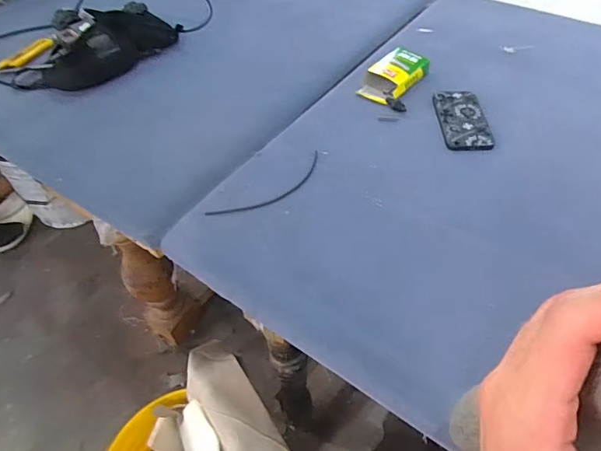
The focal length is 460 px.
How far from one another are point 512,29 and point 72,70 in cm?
94.1

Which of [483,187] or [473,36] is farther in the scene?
[473,36]

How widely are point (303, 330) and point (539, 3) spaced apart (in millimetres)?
1330

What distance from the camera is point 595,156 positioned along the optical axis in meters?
0.733

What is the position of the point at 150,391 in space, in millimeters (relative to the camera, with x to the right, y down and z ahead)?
(-427, 473, 1311)

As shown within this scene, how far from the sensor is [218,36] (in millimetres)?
1043

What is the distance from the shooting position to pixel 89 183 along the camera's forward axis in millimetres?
714

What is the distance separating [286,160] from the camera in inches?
30.50

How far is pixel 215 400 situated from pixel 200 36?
0.779m

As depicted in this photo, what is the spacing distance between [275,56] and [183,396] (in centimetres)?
75.4

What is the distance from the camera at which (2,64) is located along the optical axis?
1.006 metres

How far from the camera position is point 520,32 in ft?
3.293

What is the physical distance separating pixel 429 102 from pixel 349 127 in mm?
162

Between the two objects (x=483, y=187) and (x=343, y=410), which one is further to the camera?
(x=343, y=410)

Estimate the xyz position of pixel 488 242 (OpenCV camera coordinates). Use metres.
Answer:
(0.251, 0.022, 0.606)

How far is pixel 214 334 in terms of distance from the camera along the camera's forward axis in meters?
1.431

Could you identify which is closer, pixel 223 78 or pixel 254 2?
pixel 223 78

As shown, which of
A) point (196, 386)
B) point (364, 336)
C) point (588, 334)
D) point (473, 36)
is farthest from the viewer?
point (473, 36)

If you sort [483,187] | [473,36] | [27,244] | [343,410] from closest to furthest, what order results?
[483,187] < [473,36] < [343,410] < [27,244]

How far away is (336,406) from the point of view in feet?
4.054

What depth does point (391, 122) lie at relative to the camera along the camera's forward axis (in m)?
0.823

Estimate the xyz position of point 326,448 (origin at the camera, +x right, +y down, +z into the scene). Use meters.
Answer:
(0.070, 0.587, 1.204)

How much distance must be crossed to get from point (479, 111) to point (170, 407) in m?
0.810
